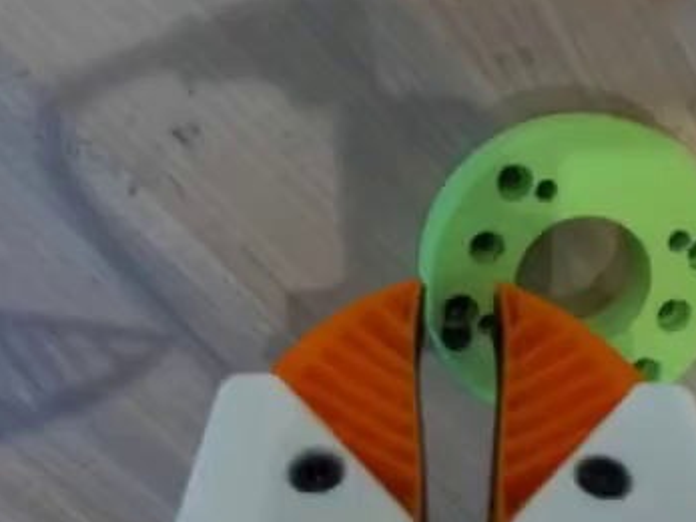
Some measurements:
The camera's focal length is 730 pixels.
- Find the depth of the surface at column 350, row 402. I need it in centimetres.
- That's 15.8 centimetres.
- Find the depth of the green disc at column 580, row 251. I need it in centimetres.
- That's 21.0 centimetres.
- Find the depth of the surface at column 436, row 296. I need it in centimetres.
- That's 20.4 centimetres.
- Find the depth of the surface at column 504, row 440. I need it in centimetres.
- That's 14.4 centimetres.
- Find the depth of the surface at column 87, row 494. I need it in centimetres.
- That's 23.6 centimetres.
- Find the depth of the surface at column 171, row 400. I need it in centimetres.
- That's 22.7 centimetres.
